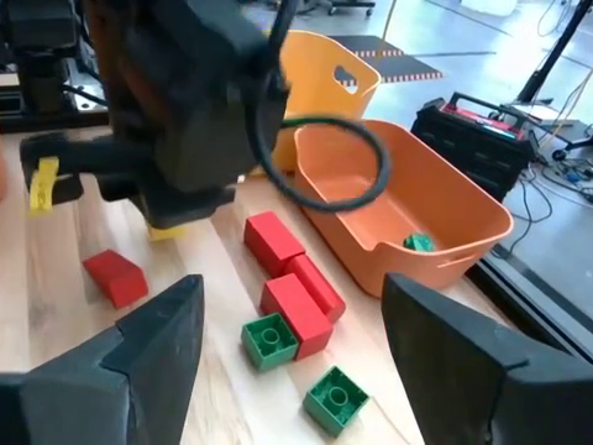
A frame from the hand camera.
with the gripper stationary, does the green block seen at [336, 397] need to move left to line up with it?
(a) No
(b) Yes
(b) Yes
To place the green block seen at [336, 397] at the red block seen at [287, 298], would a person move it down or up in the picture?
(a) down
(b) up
(b) up
